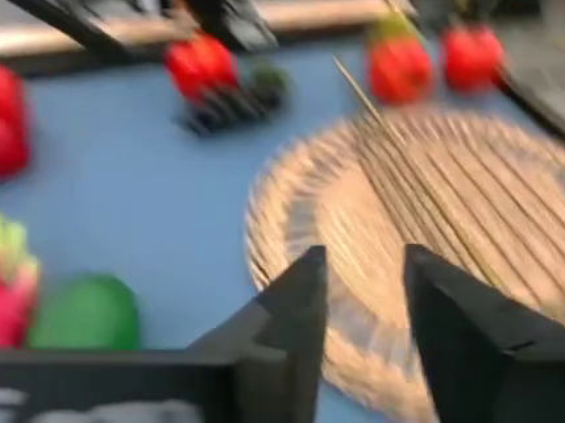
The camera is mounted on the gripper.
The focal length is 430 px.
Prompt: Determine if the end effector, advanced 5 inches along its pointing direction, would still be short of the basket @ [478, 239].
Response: yes

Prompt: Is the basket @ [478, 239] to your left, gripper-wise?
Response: no

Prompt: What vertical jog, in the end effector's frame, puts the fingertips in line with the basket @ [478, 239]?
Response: 4.7 inches down

